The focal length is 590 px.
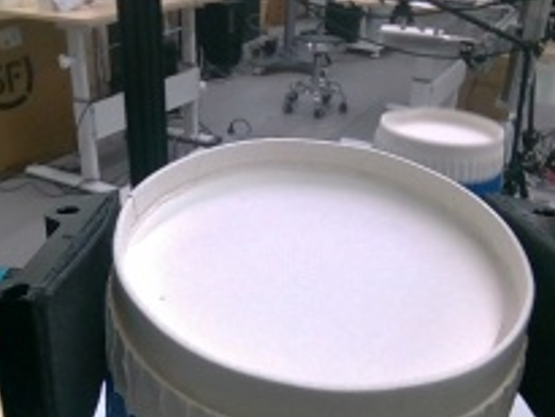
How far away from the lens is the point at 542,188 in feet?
8.789

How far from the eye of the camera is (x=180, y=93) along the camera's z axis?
2.727 m

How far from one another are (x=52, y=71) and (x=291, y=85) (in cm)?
178.5

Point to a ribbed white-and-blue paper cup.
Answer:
[309,350]

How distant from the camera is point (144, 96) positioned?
4.792 ft

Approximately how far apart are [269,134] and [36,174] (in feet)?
4.010

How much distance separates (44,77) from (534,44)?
1.974 m

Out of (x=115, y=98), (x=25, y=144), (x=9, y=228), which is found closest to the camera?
(x=9, y=228)

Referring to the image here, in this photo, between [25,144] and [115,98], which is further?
[25,144]

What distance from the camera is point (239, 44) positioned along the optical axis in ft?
14.591

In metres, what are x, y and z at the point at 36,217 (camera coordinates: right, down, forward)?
(-0.934, 0.037, 2.225)

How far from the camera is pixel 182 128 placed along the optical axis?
3132mm

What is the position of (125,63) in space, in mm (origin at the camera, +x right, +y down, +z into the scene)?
(-374, -355, 1436)

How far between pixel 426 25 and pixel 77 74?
1.294m

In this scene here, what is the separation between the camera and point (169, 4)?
2.460m

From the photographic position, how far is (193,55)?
114.79 inches

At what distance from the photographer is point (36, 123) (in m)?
2.607

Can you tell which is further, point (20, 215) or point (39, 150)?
point (39, 150)
